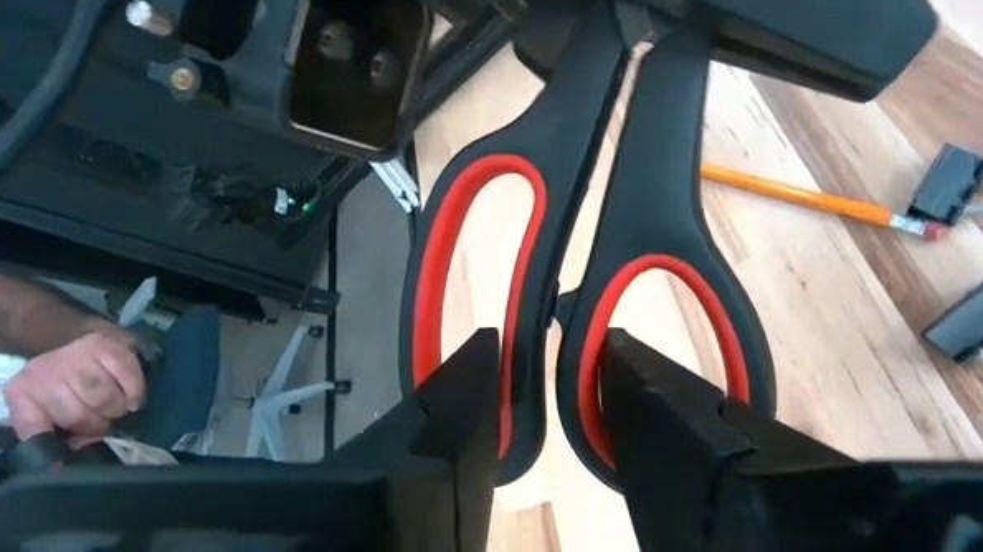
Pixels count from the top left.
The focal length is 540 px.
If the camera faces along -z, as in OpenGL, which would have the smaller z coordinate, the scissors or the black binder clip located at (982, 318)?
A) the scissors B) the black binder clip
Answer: B
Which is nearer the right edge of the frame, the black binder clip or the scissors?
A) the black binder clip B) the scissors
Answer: A
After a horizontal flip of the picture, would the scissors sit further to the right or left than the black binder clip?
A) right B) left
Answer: A
